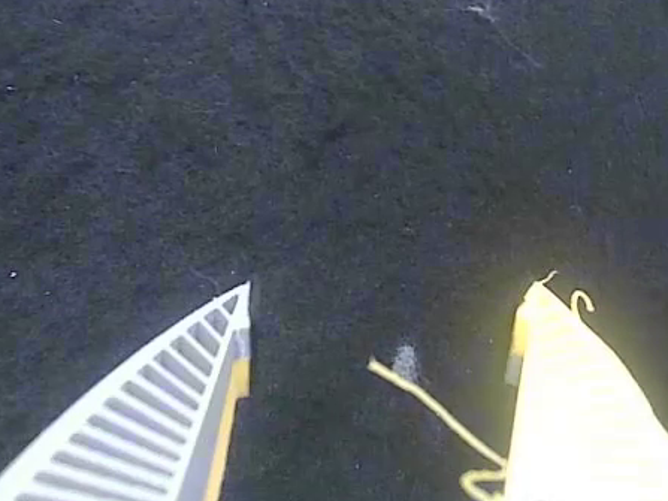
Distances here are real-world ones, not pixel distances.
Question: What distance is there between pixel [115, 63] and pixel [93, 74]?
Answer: 0.7 cm

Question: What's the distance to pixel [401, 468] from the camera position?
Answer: 19.1 cm

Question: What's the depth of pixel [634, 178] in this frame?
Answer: 26.9 cm

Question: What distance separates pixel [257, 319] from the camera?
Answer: 18.8 cm

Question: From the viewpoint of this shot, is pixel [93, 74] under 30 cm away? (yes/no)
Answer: yes

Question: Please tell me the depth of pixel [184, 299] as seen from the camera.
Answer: 18.3 cm

